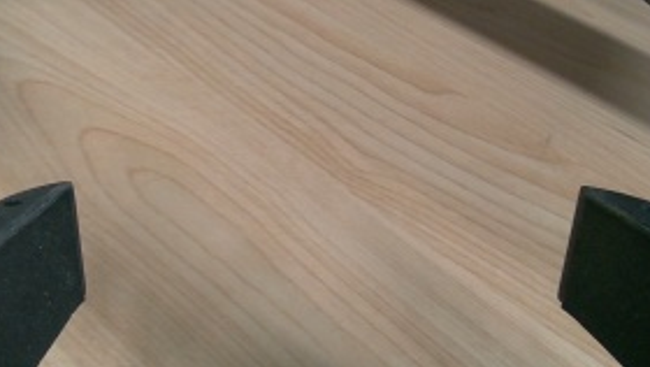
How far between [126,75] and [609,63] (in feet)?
1.26

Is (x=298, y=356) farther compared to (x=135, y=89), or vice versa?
(x=135, y=89)

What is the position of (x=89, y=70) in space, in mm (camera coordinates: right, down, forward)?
(-128, -61, 261)

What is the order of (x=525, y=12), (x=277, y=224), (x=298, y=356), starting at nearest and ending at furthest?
(x=298, y=356), (x=277, y=224), (x=525, y=12)

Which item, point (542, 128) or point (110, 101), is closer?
point (110, 101)

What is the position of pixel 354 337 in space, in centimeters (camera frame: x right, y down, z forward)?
(1.1, 6.1, 20.4)

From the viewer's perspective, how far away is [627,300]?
8.4 cm

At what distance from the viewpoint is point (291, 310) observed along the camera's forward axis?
204mm

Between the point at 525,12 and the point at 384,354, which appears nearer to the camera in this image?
the point at 384,354

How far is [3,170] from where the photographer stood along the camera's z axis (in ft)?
0.67

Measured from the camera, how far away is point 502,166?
0.30m

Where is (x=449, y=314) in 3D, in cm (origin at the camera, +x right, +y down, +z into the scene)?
(5.3, 5.6, 22.5)

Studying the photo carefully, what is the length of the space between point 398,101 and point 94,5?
0.20 metres

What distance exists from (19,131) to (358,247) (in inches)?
6.56

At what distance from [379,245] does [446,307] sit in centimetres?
3.9

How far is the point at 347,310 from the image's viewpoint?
21.2 cm

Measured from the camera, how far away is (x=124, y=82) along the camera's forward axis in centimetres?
26.2

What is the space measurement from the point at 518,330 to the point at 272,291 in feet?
0.36

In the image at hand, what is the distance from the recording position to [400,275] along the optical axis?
23.2cm

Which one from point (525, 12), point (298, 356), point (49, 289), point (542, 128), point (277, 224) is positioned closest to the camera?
point (49, 289)

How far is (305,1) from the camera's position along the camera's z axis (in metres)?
0.37

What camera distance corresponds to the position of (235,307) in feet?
0.65

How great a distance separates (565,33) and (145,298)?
0.42 metres
